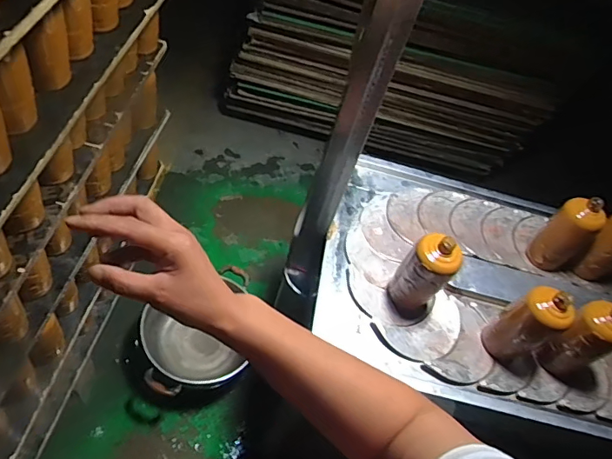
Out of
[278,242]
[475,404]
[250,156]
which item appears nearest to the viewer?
[475,404]

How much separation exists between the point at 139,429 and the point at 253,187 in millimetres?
974

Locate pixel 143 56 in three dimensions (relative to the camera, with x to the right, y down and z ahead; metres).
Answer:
(-0.383, -0.407, 1.129)

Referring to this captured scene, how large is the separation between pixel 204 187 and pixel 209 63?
0.520 meters

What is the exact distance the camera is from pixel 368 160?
114.5 centimetres

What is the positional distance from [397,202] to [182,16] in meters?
1.270

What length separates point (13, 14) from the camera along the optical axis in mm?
544

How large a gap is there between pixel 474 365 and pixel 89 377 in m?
0.987

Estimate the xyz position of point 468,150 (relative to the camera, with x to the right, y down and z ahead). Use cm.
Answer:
(68.0, -33.0, 207.7)

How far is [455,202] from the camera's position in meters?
1.131

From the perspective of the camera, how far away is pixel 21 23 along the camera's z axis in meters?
0.526

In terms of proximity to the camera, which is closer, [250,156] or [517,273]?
[517,273]

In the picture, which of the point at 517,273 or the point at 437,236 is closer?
the point at 437,236

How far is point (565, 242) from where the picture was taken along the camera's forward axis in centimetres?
103.2

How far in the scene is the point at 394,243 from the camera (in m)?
1.031

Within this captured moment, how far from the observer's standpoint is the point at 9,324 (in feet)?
2.828

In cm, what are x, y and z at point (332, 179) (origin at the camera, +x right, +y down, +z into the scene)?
(4.8, -9.0, 88.5)

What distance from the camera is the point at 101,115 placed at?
39.05 inches

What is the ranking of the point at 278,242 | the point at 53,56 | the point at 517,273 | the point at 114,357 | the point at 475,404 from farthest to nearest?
the point at 278,242
the point at 114,357
the point at 517,273
the point at 475,404
the point at 53,56

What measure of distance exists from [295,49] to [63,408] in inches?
53.55

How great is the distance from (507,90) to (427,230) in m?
1.101

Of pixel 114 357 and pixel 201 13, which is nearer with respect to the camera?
pixel 114 357

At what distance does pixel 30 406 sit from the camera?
1036mm
